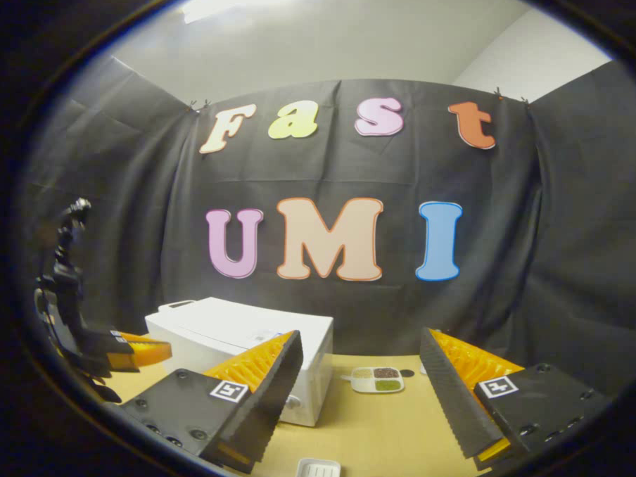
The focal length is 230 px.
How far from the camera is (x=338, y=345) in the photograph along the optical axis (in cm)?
76.3

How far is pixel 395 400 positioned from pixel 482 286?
54.5 cm

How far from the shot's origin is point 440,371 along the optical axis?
9.2 cm

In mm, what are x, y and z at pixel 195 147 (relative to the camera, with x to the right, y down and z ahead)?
(-681, -532, 980)

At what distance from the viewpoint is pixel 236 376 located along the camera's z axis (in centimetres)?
9.2

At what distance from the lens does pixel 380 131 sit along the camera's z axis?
0.787 meters

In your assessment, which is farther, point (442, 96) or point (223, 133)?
point (223, 133)

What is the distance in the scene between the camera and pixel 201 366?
1.250 ft

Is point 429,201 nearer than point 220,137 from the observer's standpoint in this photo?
Yes

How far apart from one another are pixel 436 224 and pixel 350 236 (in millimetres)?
311

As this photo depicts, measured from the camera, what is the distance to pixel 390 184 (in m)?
0.760

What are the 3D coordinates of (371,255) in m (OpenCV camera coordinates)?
(0.183, 0.065, 0.755)

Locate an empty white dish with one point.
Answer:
[319,473]

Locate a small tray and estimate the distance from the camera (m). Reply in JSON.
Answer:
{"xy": [377, 378], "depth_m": 0.573}

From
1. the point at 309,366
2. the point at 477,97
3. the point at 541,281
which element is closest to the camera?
the point at 309,366

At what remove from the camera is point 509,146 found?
23.58 inches

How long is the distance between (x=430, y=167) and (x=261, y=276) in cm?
78.5

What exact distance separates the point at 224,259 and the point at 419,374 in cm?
87.4

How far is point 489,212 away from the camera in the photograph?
64.8 centimetres
